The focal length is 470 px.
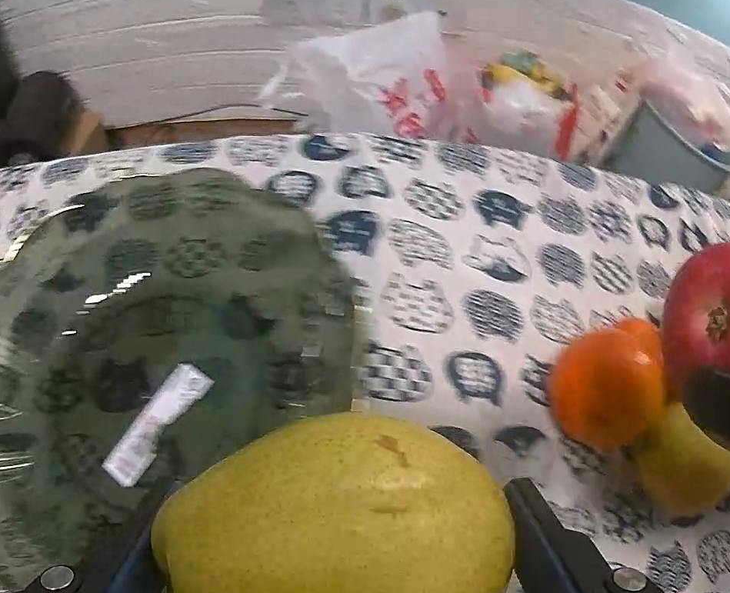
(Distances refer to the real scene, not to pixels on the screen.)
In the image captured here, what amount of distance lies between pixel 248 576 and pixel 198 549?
0.033 feet

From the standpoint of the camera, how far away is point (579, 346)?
0.765 feet

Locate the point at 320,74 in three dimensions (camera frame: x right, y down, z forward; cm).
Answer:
(-6.2, -33.6, 65.3)

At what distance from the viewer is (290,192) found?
1.013 feet

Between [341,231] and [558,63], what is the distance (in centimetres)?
74.6

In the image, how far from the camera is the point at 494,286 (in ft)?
0.969

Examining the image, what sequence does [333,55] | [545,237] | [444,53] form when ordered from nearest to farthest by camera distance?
1. [545,237]
2. [333,55]
3. [444,53]

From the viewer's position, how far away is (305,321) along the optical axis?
0.258 m

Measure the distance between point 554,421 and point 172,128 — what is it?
892mm

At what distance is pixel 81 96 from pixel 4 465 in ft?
2.686

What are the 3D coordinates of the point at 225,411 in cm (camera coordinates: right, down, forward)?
(-7.4, 6.0, 23.7)

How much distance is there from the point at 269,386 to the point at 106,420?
0.099 m

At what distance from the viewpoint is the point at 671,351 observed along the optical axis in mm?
123

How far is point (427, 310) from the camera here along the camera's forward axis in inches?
10.57

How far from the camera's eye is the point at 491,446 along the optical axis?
0.236 metres

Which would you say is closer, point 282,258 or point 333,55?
point 282,258

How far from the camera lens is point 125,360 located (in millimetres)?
253

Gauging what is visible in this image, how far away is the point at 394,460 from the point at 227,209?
0.261 meters

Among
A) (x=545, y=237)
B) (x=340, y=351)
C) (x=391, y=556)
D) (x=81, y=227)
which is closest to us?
(x=391, y=556)

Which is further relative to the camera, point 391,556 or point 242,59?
point 242,59

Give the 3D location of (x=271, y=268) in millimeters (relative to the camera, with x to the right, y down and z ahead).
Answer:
(-57, -18, 282)

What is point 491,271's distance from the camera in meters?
0.302

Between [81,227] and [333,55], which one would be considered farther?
[333,55]
